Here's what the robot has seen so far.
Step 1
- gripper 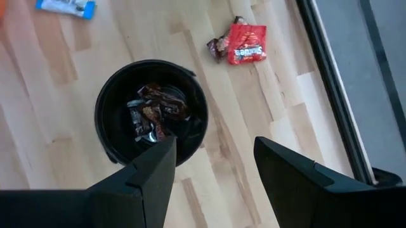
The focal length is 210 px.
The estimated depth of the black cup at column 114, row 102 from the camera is 30.8 cm.
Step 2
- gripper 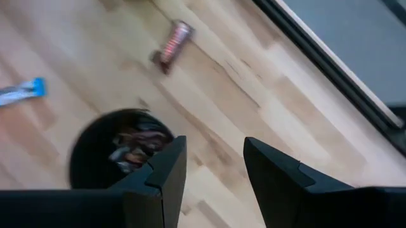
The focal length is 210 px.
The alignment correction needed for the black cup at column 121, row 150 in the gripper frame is 14.5 cm left and 12.4 cm down.
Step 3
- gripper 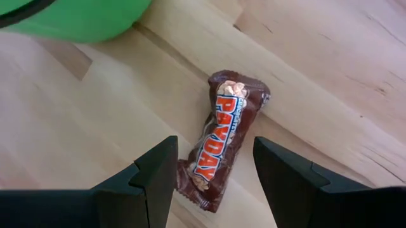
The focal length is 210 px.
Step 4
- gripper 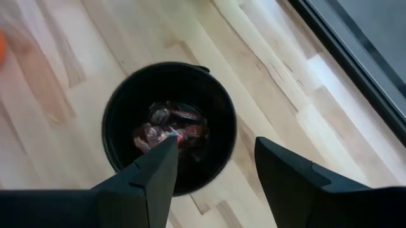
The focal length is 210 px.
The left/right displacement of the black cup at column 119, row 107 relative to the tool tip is 10.8 cm left.
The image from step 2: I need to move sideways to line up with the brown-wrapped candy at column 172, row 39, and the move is 6.1 cm left.
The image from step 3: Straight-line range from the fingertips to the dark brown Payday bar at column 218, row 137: 2.0 cm.
